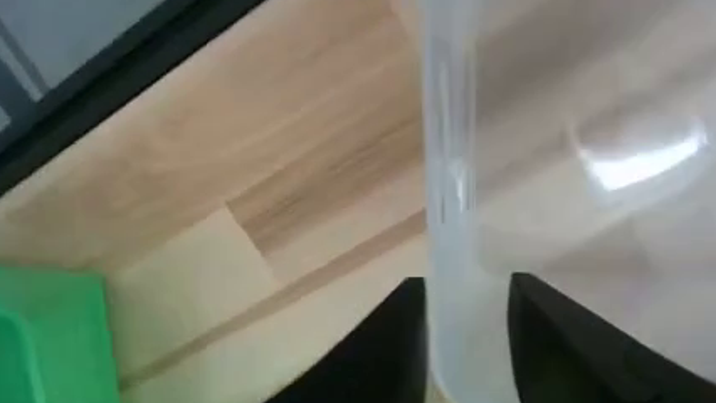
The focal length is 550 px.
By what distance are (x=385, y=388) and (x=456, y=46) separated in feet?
0.518

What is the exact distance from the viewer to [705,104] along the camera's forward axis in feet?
0.604

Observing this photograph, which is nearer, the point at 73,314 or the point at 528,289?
the point at 528,289

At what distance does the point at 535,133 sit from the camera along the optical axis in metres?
0.200

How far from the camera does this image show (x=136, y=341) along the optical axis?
27.2cm

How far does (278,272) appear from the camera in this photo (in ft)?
0.800

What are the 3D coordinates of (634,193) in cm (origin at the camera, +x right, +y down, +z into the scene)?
(10.7, -0.3, 20.0)

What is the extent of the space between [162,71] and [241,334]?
0.397 ft

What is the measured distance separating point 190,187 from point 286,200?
42 mm

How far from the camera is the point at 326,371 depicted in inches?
2.60

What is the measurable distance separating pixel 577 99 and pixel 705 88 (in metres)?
0.045

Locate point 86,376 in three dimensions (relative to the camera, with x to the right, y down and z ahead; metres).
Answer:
(-0.113, 0.074, 0.239)

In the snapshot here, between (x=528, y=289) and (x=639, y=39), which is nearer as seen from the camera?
(x=528, y=289)

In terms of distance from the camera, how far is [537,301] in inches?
3.49

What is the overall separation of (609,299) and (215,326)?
0.176 meters

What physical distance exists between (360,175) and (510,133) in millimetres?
61

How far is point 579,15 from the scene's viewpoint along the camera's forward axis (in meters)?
0.183

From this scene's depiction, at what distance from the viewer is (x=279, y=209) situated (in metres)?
0.233

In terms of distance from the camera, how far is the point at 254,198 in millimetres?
234

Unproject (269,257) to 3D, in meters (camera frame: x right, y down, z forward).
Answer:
(-0.038, 0.025, 0.242)

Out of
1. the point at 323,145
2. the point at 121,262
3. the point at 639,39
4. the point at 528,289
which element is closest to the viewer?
the point at 528,289

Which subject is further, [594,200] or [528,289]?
[594,200]

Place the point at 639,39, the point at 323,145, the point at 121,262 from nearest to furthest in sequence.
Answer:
the point at 639,39, the point at 323,145, the point at 121,262
